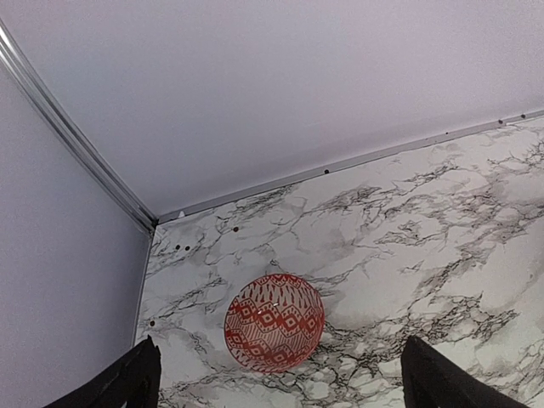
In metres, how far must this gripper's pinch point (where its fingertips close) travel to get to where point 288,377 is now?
0.26

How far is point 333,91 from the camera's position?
428 mm

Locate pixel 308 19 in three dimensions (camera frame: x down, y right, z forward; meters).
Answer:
(-0.268, 0.045, 0.344)

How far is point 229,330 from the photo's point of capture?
31.5cm

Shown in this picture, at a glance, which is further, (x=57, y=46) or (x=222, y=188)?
(x=222, y=188)

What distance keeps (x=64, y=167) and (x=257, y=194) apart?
36.5 cm

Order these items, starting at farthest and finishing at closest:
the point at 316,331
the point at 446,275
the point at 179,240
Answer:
the point at 179,240 → the point at 446,275 → the point at 316,331

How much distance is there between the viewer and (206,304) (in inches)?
16.00

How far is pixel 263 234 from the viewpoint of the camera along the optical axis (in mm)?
458

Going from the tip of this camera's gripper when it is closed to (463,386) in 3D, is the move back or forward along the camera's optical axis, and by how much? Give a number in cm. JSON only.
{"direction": "back", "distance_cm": 3.8}

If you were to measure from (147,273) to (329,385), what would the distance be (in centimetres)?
37.7

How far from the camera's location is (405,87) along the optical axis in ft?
1.38

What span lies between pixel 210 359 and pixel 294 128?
38.5cm

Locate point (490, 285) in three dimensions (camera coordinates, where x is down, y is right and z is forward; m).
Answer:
(0.093, 0.265, 0.280)

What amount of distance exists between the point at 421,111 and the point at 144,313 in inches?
23.62

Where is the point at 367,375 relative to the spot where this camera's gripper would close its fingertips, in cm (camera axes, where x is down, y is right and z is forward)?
(13.2, 10.0, 18.2)

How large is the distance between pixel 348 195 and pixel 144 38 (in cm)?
40.1

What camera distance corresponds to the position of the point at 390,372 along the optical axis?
0.880 ft

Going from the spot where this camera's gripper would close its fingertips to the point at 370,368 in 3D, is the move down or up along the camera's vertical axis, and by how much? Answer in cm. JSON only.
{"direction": "down", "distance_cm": 12.6}

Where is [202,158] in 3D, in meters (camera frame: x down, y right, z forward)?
(-0.094, -0.137, 0.509)

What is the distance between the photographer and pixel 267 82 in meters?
0.41

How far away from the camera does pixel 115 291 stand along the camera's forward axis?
17.89 inches

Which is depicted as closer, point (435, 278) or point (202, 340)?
point (435, 278)

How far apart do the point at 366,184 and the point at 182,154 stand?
328 millimetres

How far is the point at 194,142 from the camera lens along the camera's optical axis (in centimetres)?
48.4

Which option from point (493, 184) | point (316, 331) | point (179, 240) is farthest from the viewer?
point (179, 240)
